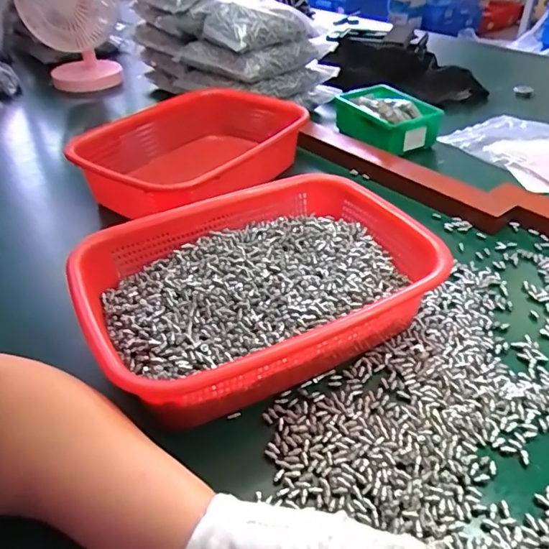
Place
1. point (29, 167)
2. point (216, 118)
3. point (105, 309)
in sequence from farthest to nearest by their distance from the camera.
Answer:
1. point (29, 167)
2. point (216, 118)
3. point (105, 309)

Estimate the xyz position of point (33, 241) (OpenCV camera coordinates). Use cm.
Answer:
(-53.8, -7.3, 109.6)

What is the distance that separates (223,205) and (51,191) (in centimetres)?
79.4

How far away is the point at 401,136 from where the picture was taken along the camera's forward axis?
68.3 cm

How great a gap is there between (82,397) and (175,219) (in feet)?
0.704

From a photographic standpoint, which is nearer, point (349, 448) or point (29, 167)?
point (349, 448)

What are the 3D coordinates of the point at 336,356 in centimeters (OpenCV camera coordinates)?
(4.9, 6.4, 38.7)

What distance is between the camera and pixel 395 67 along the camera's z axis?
3.260 feet

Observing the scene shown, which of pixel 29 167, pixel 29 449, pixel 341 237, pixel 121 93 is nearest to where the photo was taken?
pixel 29 449

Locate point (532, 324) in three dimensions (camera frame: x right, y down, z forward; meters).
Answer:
(0.229, 0.044, 0.437)

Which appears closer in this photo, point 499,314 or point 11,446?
point 11,446

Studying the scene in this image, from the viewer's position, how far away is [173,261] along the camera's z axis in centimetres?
44.7

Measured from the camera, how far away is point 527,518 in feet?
0.989

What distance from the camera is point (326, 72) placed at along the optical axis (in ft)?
2.719

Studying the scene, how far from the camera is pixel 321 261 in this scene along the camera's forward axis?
1.449 ft

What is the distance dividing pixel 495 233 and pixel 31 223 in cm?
95.2

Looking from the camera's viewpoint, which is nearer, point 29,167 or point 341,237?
point 341,237

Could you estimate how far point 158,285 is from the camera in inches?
16.51

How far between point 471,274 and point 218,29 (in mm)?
511

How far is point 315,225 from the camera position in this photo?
0.489 m

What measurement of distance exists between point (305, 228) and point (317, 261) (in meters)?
0.058

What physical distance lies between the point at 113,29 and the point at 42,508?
1071mm

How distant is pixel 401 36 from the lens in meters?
1.069
